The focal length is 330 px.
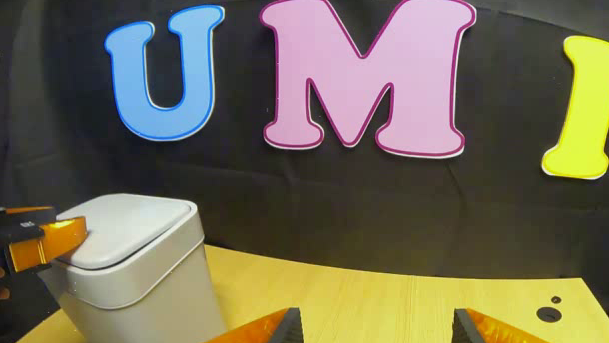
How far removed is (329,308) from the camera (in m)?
0.54

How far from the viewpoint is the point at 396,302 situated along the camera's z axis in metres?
0.55

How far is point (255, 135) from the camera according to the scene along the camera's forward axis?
1.957 ft

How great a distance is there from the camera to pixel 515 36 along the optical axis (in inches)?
15.77

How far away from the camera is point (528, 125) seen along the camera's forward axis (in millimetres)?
442

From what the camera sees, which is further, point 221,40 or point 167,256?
point 221,40

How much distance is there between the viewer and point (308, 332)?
479 mm

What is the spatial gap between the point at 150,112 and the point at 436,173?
0.60m

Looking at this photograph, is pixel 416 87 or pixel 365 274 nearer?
pixel 416 87

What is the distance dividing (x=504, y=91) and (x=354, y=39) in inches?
10.58

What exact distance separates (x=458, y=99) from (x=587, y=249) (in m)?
0.49

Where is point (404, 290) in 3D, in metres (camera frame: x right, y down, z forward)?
(0.196, 0.275, 0.582)

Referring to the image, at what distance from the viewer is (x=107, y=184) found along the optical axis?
2.242ft

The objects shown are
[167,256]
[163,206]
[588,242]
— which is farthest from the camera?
[588,242]

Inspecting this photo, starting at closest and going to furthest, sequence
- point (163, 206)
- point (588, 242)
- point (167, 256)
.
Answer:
point (167, 256)
point (163, 206)
point (588, 242)

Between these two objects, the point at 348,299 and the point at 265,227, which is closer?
the point at 348,299

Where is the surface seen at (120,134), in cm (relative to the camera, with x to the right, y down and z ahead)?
(-44.0, -10.1, 65.8)

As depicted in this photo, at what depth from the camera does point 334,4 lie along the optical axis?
0.47 meters

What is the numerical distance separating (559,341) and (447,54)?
61.7cm

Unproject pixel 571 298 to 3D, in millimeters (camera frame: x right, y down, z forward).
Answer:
(566, 316, 457)

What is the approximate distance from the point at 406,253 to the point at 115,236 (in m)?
0.54

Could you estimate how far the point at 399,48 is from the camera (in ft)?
1.52

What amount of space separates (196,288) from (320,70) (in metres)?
0.42
